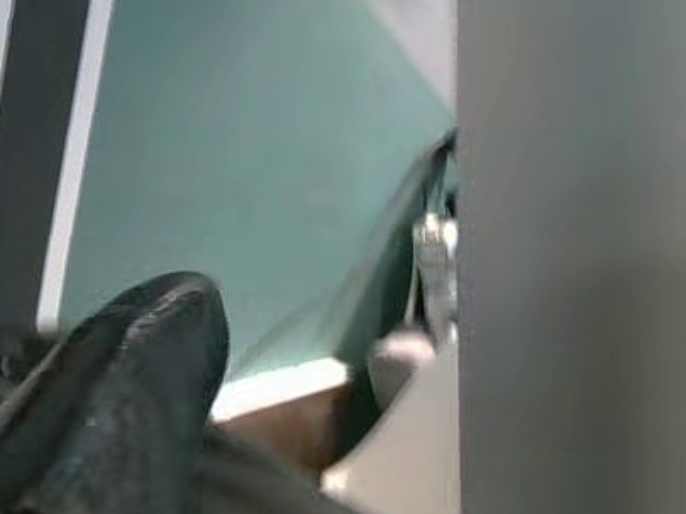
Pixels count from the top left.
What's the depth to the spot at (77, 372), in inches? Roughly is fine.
3 inches
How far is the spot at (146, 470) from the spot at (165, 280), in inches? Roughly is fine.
1 inch
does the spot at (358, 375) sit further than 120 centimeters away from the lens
no
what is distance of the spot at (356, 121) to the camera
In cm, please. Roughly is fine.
82 centimeters
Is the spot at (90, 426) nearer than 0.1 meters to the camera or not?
yes
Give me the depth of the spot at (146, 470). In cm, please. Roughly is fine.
7 centimeters
